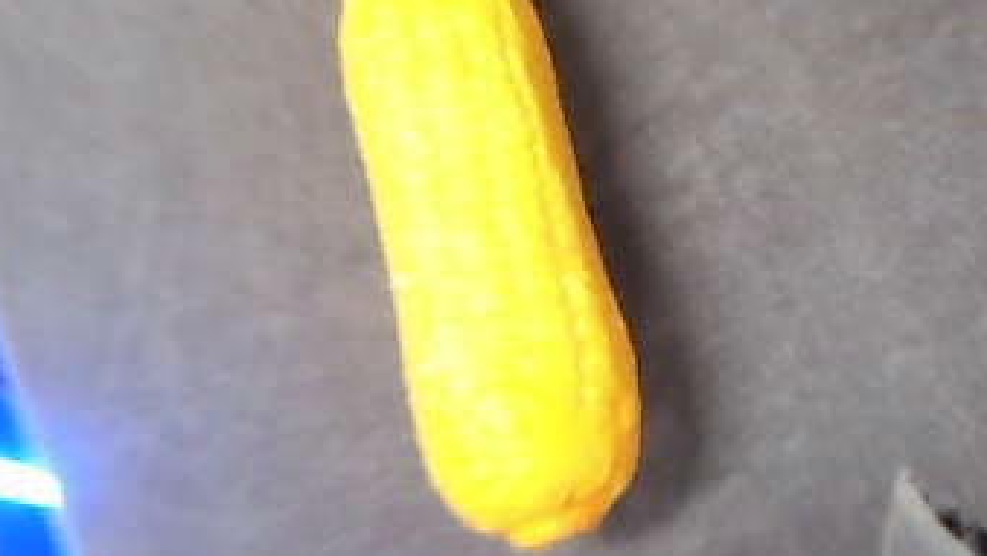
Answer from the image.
the corn forward offset from the gripper tips along the gripper's axis - 102 mm
sideways alignment to the corn - 4 mm to the right
